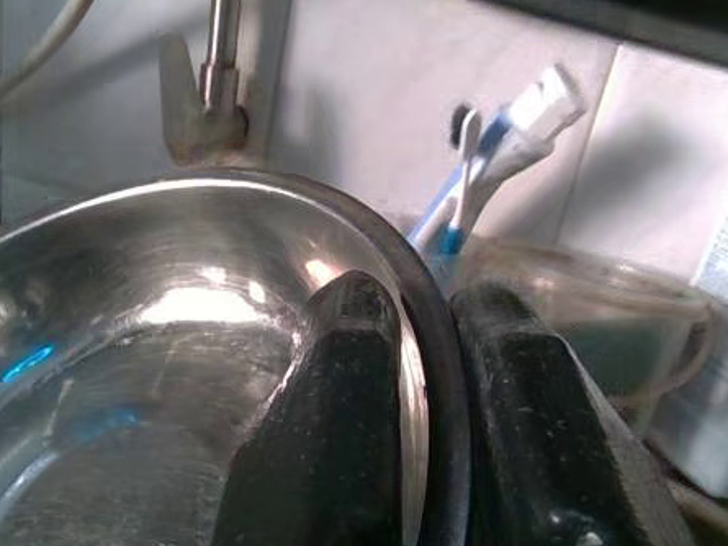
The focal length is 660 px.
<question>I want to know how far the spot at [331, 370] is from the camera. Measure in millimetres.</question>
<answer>71mm</answer>
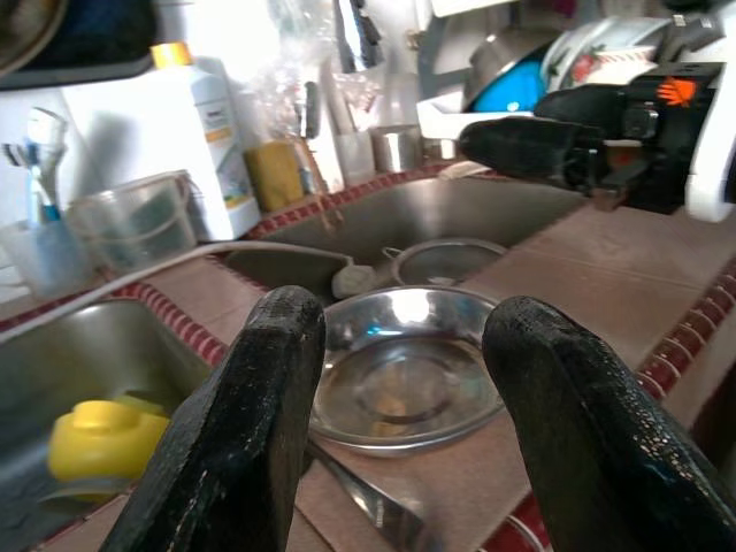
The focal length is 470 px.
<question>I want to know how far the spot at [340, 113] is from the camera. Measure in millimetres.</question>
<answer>678mm</answer>
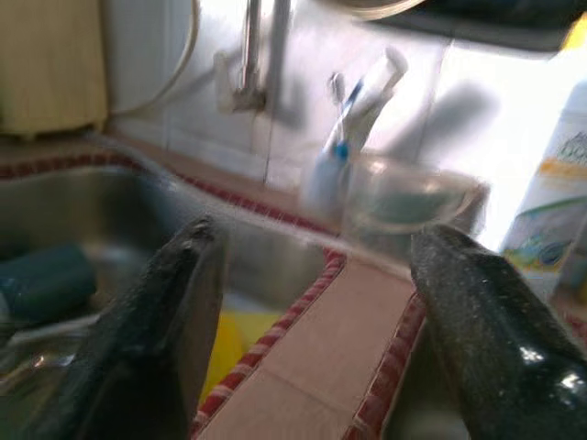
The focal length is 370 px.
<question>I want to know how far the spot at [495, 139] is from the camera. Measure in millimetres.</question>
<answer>373mm</answer>
